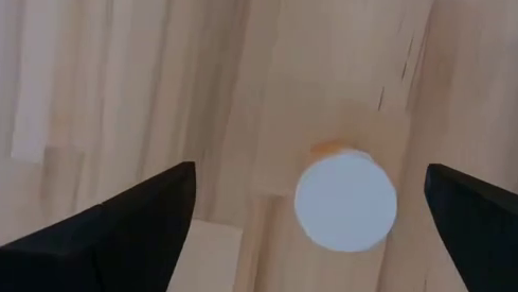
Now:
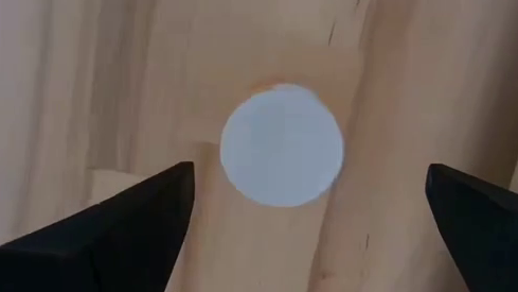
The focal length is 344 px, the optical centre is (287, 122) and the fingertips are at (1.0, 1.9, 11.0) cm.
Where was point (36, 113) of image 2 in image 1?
[140, 166]
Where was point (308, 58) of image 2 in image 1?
[362, 121]
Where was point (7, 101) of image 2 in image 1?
[120, 157]
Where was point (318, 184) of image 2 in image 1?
[376, 230]
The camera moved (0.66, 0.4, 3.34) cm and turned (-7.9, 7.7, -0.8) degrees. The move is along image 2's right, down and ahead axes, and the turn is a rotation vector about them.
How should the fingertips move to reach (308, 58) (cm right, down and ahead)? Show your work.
Same point in image 1: (362, 121)
Lens distortion: small
Without the rotation = (362, 121) rotated by (7.9, -7.7, 0.8) degrees = (315, 74)
Parallax in y = 74 - 58 = 16 px
Pixels from centre = 74 - 122 = -48 px
Depth = (focal length * move down - pixels from centre * move ahead) / parallax = (344 * 0.4 - (-48) * 3.34) / 16 = (137.6 - (-160.32)) / 16 = 297.92 / 16 = 18.6 cm
Right of the camera = (x - centre x) * depth / focal length = (308 - 287) * 18.6 / 344 = 1.1 cm
Down from the camera = (y - centre y) * depth / focal length = (58 - 122) * 18.6 / 344 = -3.5 cm
Offset = (right, down, depth) - fingertips = (1.1, -3.5, 18.6) - (1.0, 1.9, 11.0) = (0.1, -5.4, 7.6) cm
Between the fingers? no
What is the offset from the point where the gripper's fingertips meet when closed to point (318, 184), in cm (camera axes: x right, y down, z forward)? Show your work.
Same point in image 1: (376, 230)
Lens distortion: small
Without the rotation = (376, 230) rotated by (7.9, -7.7, 0.8) degrees = (325, 179)
Parallax in x = 325 - 318 = 7 px, too small to triangulate
Depth: about 12.5 cm
Right of the camera = (x - centre x) * depth / focal length = (318 - 287) * 12.5 / 344 = 1.1 cm
Down from the camera = (y - centre y) * depth / focal length = (184 - 122) * 12.5 / 344 = 2.3 cm
Offset = (right, down, depth) - fingertips = (1.1, 2.3, 12.5) - (1.0, 1.9, 11.0) = (0.1, 0.4, 1.5) cm
Between the fingers? maybe
